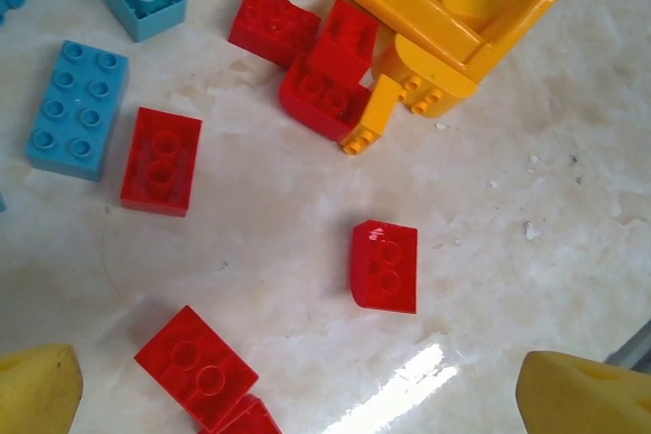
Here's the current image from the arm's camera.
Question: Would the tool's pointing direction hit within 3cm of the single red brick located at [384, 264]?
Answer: no

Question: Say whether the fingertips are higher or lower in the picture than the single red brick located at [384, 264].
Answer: lower

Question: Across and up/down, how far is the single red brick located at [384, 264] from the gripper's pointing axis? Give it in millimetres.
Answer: 46mm right and 60mm down

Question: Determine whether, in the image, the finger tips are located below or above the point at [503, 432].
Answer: above

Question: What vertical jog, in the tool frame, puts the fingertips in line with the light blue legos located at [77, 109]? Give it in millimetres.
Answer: 22mm up

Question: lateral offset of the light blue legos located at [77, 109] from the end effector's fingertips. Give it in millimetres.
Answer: 107mm left

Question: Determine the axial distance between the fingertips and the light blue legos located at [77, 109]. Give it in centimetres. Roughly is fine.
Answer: approx. 14cm

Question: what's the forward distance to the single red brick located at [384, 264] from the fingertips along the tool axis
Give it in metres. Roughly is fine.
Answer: approx. 0.13m

